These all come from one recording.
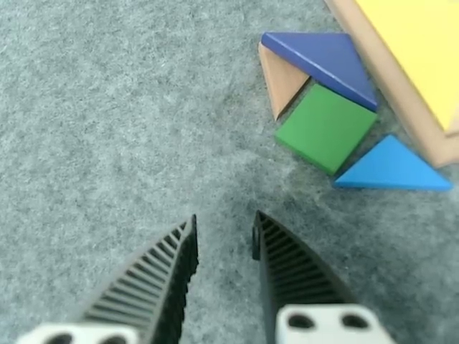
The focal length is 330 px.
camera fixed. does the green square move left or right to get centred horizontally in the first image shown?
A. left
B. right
A
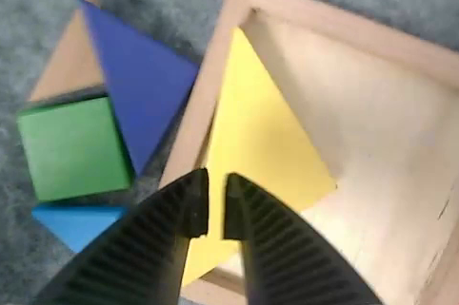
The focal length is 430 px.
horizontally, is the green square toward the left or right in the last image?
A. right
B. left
B
